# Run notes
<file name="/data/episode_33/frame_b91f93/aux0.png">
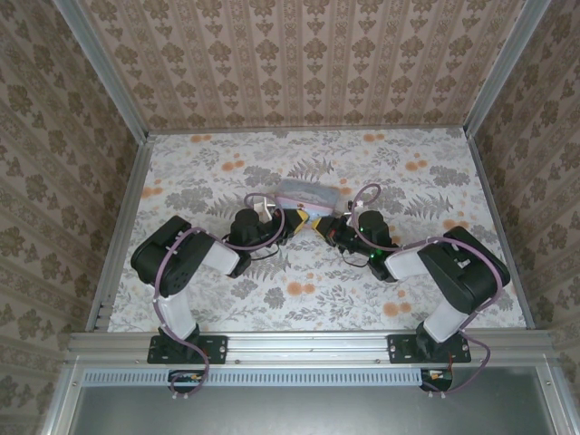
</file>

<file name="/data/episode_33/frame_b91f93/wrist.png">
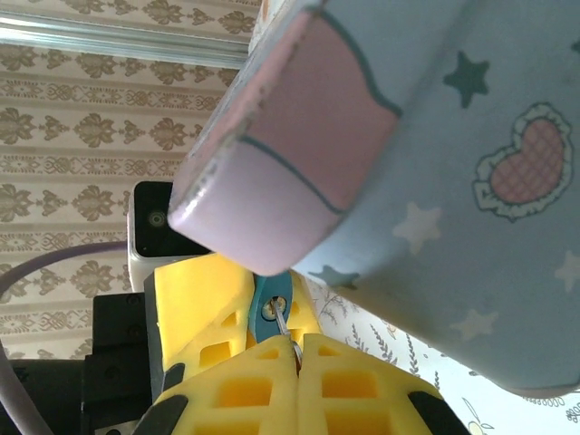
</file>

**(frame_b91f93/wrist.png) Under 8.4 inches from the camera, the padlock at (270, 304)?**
yes

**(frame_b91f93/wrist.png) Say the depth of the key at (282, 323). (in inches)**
approx. 4.3 inches

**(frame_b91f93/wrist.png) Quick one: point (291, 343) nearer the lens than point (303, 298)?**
yes

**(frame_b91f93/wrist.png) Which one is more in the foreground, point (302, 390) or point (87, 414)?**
point (302, 390)

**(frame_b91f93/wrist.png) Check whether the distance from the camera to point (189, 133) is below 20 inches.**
no

